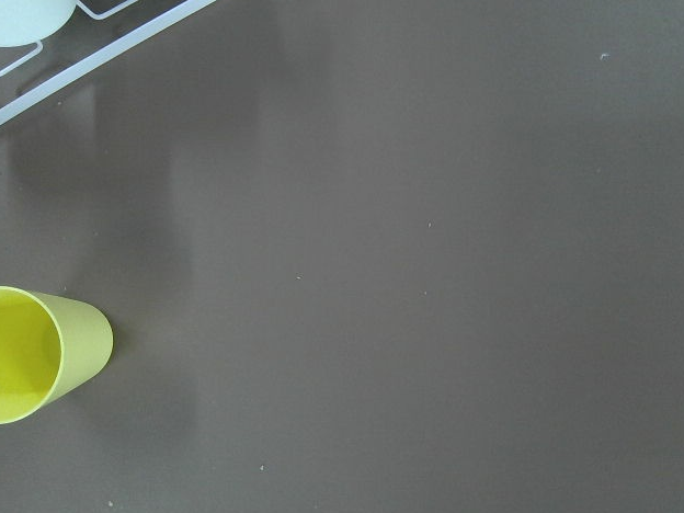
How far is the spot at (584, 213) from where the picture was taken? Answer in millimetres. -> Approximately 361 millimetres
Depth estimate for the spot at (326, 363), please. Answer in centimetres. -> Approximately 35.5 centimetres
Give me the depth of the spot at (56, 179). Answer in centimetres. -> Approximately 36.8 centimetres
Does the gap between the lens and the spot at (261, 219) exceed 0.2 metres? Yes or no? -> Yes
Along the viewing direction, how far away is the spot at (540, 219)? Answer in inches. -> Approximately 14.2 inches
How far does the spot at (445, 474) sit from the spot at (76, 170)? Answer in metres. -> Approximately 0.338 metres
